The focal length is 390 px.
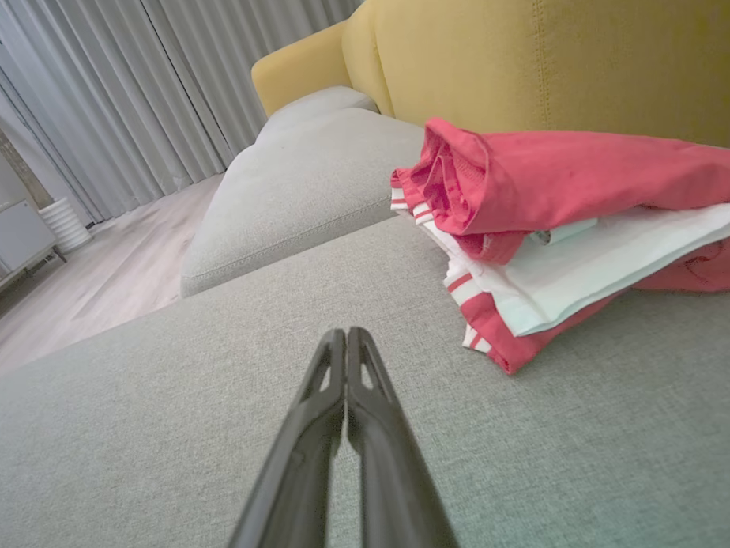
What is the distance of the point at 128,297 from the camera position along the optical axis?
1.615 m

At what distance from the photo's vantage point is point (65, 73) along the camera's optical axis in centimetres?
309.3

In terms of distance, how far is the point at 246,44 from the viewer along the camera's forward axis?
3210mm

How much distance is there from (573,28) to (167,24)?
3554 mm

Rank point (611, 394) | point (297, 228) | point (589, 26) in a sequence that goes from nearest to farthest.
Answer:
point (611, 394) < point (589, 26) < point (297, 228)

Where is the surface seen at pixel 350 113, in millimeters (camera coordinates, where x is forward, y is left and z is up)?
(1246, 47, 492)

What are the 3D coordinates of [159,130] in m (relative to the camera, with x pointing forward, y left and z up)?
(3.383, 1.784, 1.251)

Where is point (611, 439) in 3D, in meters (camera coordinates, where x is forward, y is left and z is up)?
(0.155, -0.100, -0.067)

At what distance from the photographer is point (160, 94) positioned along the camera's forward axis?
10.726ft

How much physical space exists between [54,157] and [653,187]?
4.388 meters

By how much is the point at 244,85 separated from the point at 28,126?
74.40 inches

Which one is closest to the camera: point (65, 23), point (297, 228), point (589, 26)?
point (589, 26)

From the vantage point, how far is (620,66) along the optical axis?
1.640ft

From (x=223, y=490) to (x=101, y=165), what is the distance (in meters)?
4.121

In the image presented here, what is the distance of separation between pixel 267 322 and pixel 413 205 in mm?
140

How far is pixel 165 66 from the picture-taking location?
3188 millimetres

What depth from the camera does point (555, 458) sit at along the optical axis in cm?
15.5

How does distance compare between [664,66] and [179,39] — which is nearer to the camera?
[664,66]

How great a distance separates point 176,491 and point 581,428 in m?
0.197

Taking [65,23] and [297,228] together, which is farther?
[65,23]

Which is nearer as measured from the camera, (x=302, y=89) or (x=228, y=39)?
(x=302, y=89)

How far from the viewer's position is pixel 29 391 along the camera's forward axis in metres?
0.341

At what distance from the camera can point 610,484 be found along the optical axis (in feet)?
0.466
